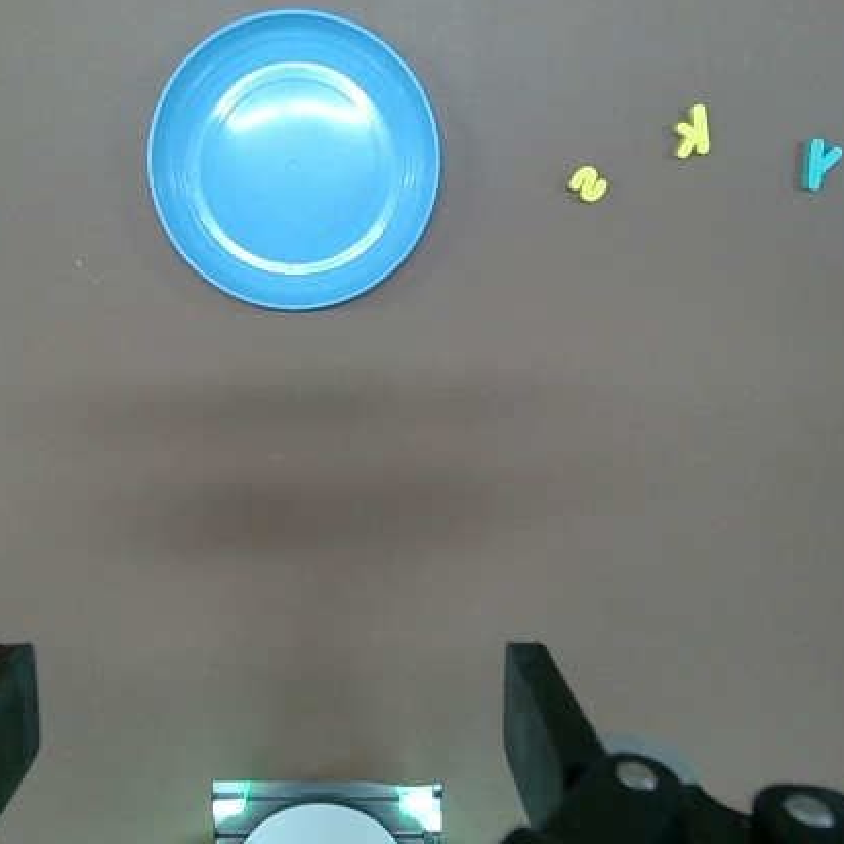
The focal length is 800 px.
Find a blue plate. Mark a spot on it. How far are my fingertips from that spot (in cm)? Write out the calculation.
Where the fingertips would meet: at (274, 661), depth ≈ 16.4 cm
Blue plate: at (291, 136), depth ≈ 54.8 cm
Ahead = object depth - fingertip depth = 54.8 - 16.4 = 38.4 cm
Right of the fingertips ≈ -1.2 cm
Down from the fingertips ≈ -21.8 cm
Total distance = √(ahead² + right² + down²) = √(38.4² + (-1.2)² + (-21.8)²) = 44.2 cm
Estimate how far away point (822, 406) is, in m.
0.59
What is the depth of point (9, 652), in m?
0.14
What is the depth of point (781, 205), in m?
0.56
